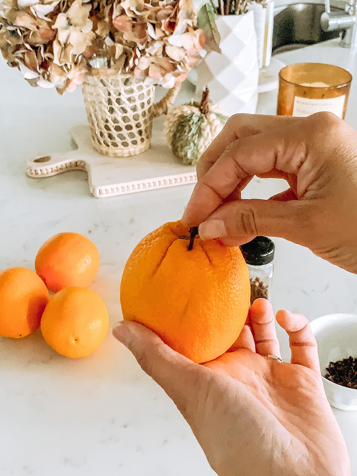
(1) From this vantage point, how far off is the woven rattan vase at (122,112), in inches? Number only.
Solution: 37.7
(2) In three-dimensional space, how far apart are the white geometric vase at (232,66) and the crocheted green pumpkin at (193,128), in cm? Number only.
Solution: 14.2
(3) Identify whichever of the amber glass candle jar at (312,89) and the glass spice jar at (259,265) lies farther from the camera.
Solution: amber glass candle jar
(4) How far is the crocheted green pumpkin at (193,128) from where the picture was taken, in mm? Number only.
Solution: 941
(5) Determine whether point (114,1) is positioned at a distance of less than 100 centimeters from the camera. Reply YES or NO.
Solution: YES
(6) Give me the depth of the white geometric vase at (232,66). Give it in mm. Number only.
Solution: 1011
